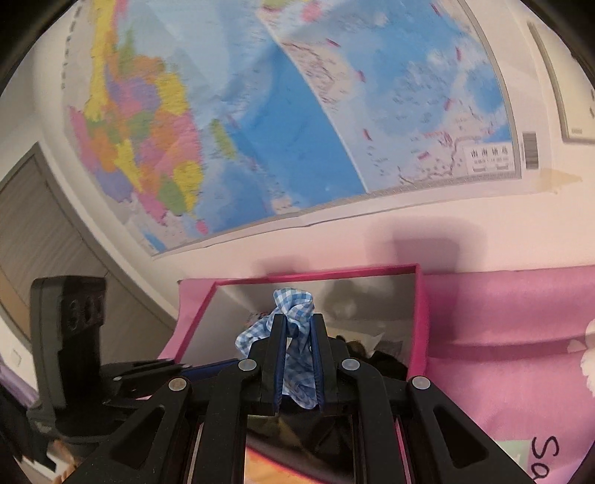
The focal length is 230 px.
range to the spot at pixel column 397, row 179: 15.7 cm
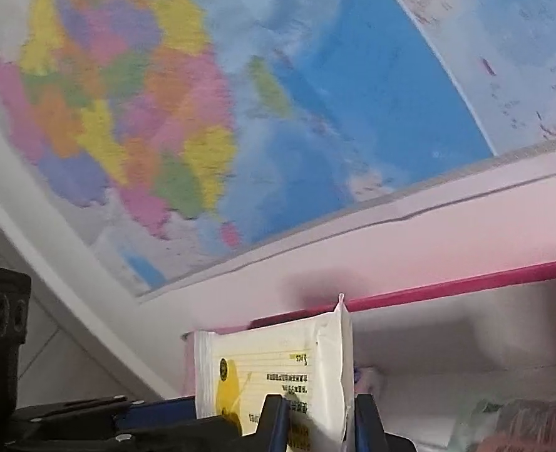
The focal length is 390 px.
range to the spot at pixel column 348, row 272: 32.5 cm
